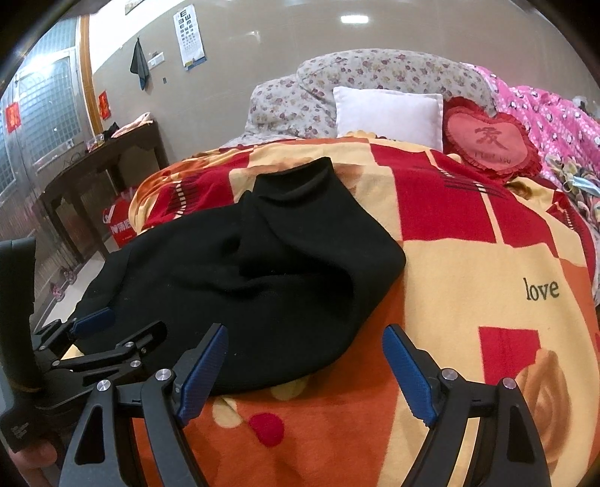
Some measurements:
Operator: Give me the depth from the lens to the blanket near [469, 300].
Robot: Measured from the camera, the blanket near [469, 300] is 18.3 cm away.
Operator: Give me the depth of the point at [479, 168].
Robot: Measured from the camera, the point at [479, 168] is 54.7 cm away.
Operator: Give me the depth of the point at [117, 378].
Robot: Measured from the camera, the point at [117, 378] is 8.7 cm away.
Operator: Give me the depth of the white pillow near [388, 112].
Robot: Measured from the camera, the white pillow near [388, 112] is 60.1 cm away.
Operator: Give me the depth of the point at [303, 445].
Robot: Measured from the camera, the point at [303, 445] is 12.5 cm away.
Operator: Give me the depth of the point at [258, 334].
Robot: Measured from the camera, the point at [258, 334] is 18.5 cm away.
